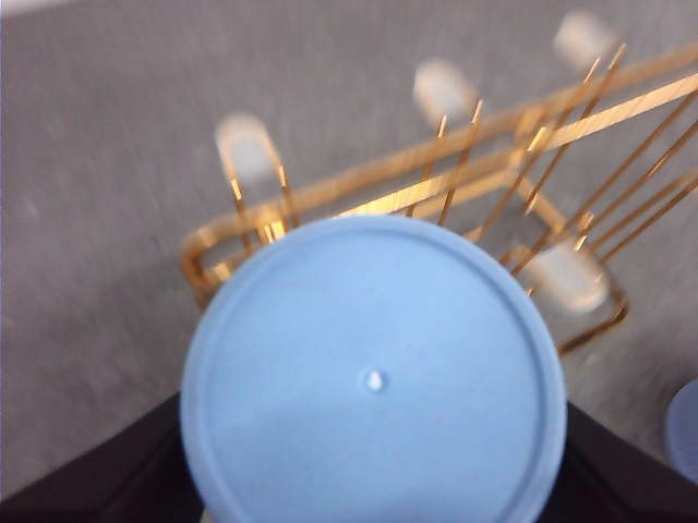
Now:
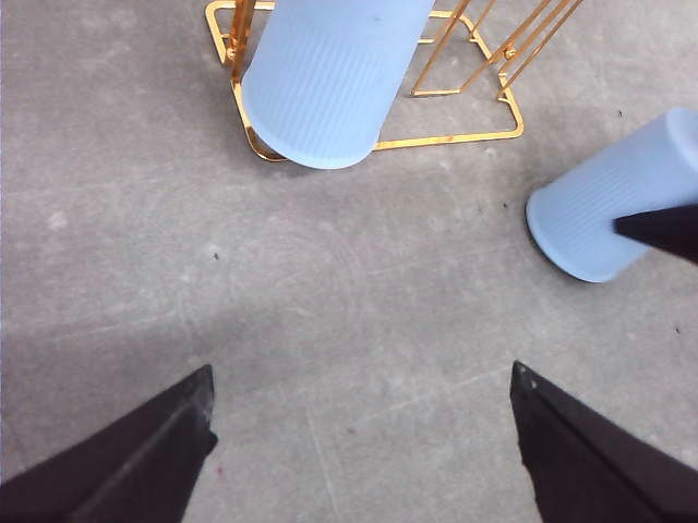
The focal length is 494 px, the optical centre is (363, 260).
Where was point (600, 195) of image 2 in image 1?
out of view
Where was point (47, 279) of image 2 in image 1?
out of view
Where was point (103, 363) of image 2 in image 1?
out of view
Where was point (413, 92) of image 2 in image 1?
hidden
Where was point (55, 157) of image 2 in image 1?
out of view
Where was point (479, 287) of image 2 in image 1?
out of view
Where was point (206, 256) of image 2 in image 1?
out of view
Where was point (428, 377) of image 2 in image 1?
out of view
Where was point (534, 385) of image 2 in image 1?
on the gripper
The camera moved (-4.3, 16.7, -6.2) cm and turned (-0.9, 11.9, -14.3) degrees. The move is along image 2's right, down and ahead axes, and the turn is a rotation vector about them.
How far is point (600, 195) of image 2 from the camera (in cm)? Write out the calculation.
Same point in image 1: out of view, so can't triangulate
Depth ≈ 31.8 cm
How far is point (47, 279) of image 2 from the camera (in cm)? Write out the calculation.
Same point in image 1: out of view, so can't triangulate
Depth ≈ 24.3 cm
